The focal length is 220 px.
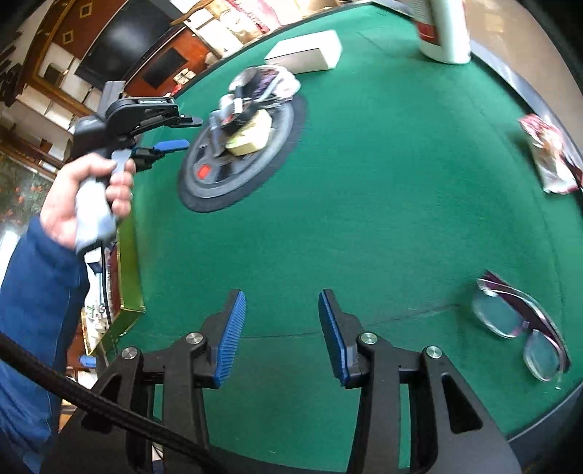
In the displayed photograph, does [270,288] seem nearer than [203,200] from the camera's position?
Yes

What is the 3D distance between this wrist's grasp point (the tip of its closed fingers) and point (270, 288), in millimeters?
73

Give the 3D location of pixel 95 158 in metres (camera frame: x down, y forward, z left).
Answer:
(-0.084, 0.157, 0.187)

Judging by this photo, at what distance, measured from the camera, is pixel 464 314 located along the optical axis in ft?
0.379

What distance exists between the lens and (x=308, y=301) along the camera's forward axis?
0.179 m

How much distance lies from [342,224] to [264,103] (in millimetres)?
195

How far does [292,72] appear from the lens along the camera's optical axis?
10.99 inches

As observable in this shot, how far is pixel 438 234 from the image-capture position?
140 mm

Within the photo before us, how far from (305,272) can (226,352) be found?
118 millimetres

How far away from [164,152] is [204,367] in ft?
1.030

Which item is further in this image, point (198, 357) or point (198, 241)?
point (198, 241)

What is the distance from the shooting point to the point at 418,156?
164 mm

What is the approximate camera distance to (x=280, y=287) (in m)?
0.197

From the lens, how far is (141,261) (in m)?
0.338

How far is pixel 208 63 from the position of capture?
4.812ft

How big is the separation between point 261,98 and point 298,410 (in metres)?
0.346

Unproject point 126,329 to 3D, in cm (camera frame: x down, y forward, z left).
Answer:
(14.8, 29.5, 26.2)

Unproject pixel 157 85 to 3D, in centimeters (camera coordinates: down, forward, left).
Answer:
(-163.3, 167.7, 129.0)

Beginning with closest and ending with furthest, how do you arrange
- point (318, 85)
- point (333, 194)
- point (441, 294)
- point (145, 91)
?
point (441, 294), point (333, 194), point (318, 85), point (145, 91)

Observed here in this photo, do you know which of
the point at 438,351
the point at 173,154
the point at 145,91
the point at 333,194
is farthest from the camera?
the point at 145,91

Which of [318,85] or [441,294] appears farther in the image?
[318,85]

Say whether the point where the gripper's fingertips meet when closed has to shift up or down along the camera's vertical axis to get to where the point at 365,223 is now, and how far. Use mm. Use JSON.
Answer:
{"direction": "up", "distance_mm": 51}

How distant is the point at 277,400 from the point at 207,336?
13.4cm

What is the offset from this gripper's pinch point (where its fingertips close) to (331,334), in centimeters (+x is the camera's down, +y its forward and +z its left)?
(0.2, -4.1, -2.0)

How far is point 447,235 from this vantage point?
0.448ft

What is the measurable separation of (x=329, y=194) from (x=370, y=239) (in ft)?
0.188

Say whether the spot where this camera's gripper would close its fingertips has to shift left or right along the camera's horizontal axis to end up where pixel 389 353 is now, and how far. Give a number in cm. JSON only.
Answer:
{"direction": "right", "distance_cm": 3.8}
